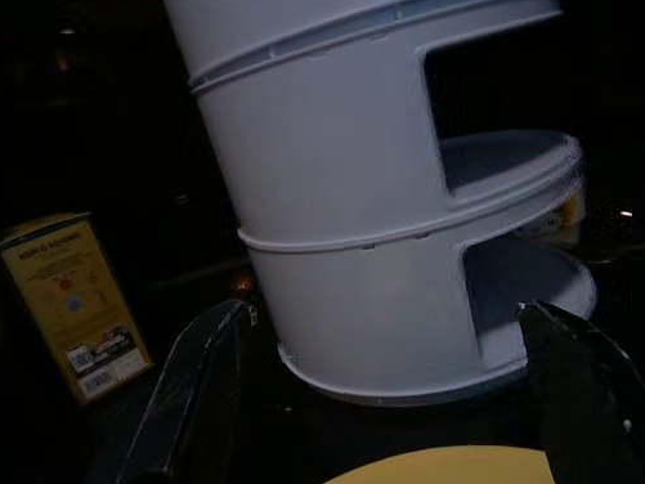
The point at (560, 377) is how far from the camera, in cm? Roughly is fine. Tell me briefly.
The point at (560, 377) sits about 9 cm away.
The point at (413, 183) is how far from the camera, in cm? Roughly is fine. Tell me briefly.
The point at (413, 183) sits about 26 cm away.
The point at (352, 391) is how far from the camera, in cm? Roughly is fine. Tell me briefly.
The point at (352, 391) sits about 32 cm away.
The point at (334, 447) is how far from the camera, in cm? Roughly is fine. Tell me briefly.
The point at (334, 447) sits about 30 cm away.
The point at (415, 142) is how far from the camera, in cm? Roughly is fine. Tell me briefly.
The point at (415, 142) sits about 25 cm away.
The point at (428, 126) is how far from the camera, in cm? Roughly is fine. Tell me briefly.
The point at (428, 126) sits about 25 cm away.
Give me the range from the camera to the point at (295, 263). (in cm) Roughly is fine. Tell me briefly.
About 30 cm.
